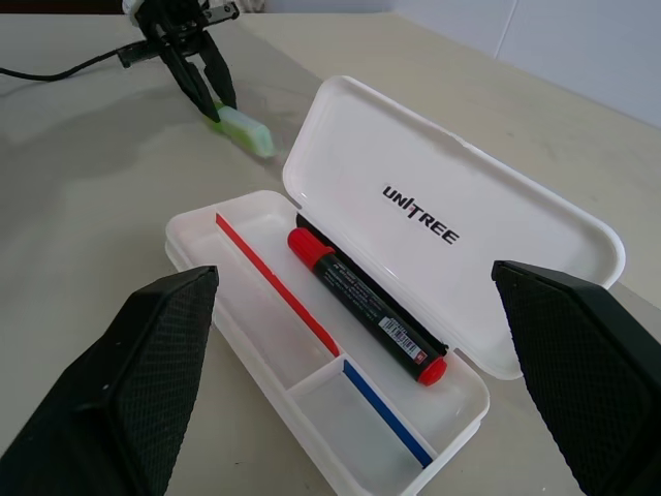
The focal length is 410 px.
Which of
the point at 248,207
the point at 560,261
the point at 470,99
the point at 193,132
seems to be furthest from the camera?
the point at 470,99

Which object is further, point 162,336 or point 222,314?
point 222,314

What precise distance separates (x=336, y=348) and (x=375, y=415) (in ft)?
0.12

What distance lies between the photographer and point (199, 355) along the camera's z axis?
0.09 metres

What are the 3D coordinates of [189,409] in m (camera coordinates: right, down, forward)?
(-0.027, 0.032, 0.081)

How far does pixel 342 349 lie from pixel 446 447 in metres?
0.06

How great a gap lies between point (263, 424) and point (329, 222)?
12.6cm

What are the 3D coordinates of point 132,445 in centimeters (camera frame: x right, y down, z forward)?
(-2.8, 2.9, 5.9)

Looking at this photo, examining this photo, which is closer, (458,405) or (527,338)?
(527,338)

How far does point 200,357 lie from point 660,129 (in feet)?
2.05

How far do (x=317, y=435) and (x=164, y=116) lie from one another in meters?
0.33

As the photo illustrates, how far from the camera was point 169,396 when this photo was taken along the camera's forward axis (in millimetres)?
71

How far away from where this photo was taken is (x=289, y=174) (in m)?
0.28

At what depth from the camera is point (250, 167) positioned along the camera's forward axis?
0.34 metres

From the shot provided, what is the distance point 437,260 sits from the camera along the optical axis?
0.21 m

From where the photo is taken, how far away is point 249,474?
0.17m

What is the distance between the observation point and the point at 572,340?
0.231 ft

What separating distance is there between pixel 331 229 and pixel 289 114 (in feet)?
0.68

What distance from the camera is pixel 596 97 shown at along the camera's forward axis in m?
0.58

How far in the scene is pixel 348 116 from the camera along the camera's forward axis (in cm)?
24.0

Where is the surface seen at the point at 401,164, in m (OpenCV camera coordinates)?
(0.041, -0.046, 0.220)

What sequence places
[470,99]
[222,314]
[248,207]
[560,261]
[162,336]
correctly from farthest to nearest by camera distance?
[470,99] > [248,207] > [222,314] > [560,261] > [162,336]

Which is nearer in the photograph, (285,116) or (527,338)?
(527,338)
